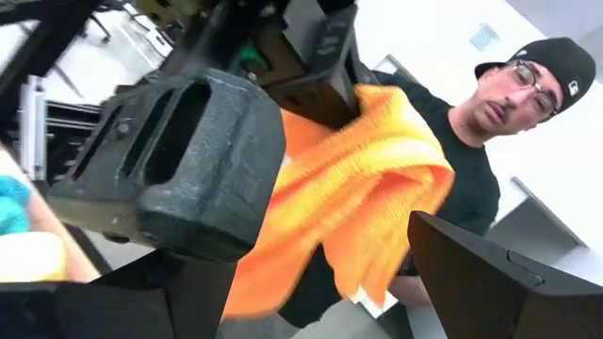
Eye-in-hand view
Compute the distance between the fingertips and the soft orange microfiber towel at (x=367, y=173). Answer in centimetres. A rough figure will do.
3 cm.
